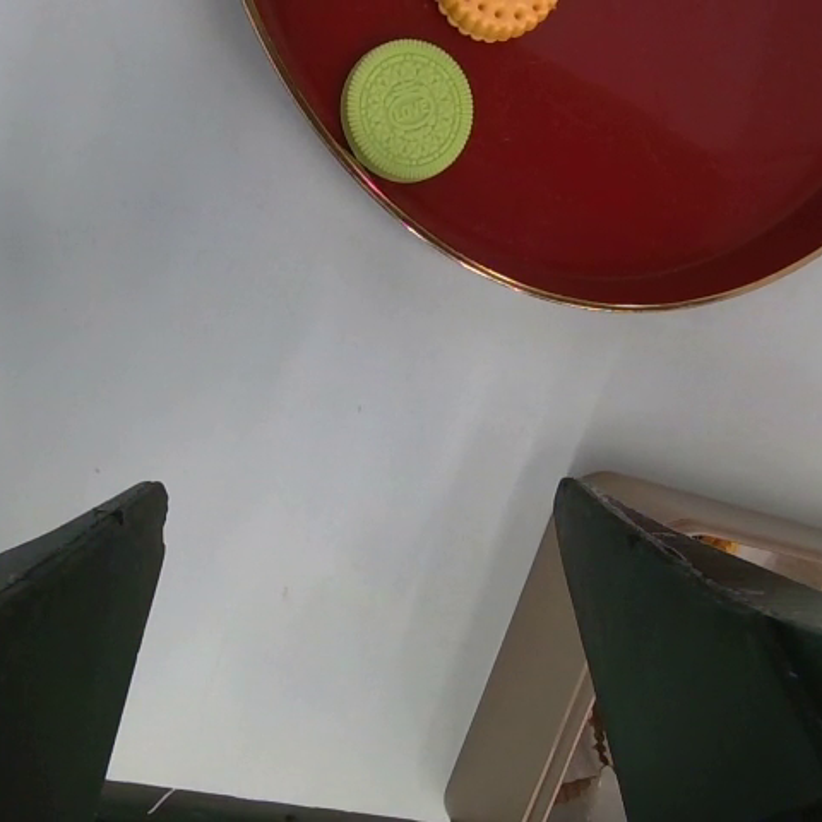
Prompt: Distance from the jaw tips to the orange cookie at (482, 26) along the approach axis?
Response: about 16 cm

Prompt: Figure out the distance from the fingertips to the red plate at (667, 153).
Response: about 19 cm

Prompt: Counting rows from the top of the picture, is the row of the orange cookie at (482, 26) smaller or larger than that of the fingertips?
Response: smaller

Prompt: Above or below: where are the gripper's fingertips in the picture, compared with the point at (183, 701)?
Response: above

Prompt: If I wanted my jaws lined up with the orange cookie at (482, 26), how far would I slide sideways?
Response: right 4 cm

